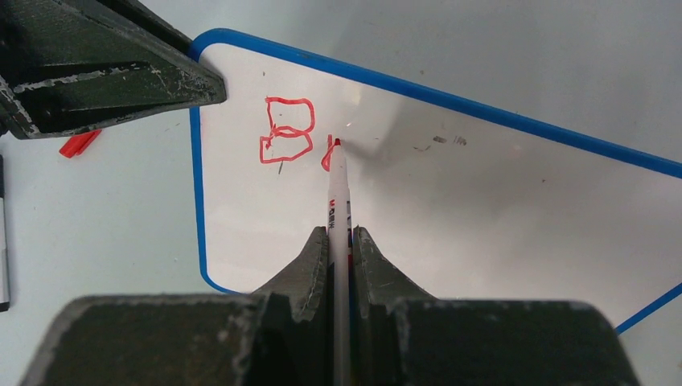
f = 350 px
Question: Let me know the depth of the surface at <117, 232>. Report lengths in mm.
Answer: 310 millimetres

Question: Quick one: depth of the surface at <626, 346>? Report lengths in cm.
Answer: 30.8 centimetres

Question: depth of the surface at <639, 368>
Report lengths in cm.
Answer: 30.6 centimetres

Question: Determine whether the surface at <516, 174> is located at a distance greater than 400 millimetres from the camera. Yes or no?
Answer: No

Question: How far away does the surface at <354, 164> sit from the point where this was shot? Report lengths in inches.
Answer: 7.4 inches

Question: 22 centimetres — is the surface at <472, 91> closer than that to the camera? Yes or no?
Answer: No

